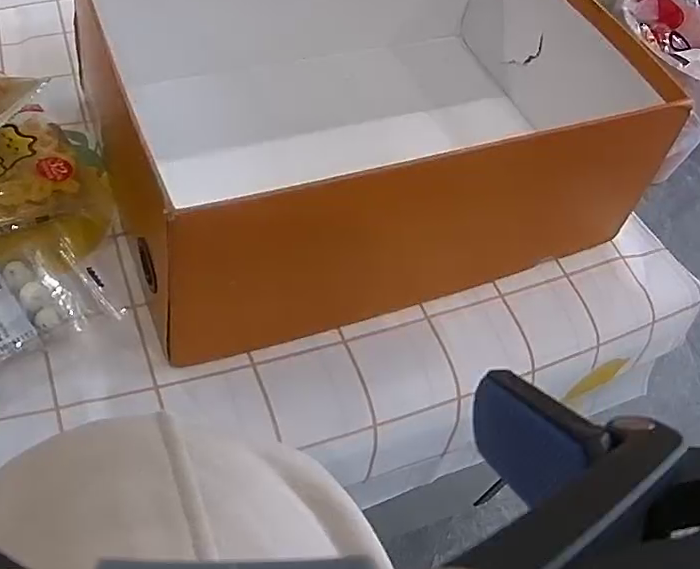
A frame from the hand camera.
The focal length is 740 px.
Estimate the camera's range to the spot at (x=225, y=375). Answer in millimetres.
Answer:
368 mm
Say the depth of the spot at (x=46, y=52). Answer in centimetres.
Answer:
48.3 cm
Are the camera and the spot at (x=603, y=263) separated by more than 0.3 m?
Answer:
yes
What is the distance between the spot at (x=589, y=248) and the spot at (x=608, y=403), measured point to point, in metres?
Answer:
0.111 m
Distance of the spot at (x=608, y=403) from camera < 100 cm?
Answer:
yes
